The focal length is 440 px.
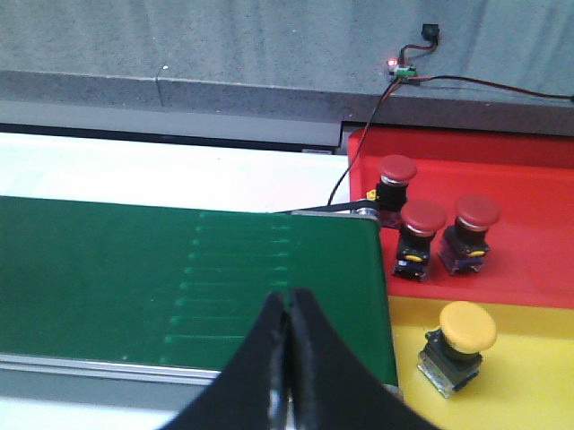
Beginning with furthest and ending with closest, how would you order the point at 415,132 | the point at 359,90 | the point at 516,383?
1. the point at 415,132
2. the point at 359,90
3. the point at 516,383

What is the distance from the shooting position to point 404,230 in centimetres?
39.6

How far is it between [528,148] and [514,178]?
41mm

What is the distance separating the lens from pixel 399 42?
0.601 meters

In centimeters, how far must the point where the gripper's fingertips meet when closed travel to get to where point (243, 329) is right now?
20.3

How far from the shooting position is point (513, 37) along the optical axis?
24.52 inches

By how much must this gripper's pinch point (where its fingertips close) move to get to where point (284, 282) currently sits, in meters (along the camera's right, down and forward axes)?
(-0.002, 0.028, 0.222)

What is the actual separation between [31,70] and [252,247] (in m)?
0.366

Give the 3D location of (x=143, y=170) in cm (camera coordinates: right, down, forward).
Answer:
(-17.2, -4.2, 54.3)

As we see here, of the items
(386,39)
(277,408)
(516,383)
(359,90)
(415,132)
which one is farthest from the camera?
(386,39)

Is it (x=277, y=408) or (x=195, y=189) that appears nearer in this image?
(x=277, y=408)

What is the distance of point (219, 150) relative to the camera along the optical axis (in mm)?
574

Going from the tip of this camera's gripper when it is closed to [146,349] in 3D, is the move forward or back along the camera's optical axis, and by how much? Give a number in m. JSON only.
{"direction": "forward", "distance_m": 0.181}

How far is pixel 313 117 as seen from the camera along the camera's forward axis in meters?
0.531

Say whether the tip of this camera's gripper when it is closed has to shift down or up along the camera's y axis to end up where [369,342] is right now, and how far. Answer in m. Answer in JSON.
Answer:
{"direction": "down", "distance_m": 0.062}

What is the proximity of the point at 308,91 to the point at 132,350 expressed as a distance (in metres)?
0.334

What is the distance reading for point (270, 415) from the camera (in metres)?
0.063

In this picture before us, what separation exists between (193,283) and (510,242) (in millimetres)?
328

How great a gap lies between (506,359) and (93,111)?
53.0 centimetres

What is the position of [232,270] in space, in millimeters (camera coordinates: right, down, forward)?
(-40, 51, 346)

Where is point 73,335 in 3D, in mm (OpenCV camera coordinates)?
(-143, 89, 304)

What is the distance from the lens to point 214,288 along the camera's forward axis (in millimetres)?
333

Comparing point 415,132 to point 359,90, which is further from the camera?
point 415,132

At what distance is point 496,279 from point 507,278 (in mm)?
10

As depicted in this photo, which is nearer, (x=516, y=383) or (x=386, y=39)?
(x=516, y=383)

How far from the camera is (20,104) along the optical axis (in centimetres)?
56.8

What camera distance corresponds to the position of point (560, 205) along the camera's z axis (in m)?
0.504
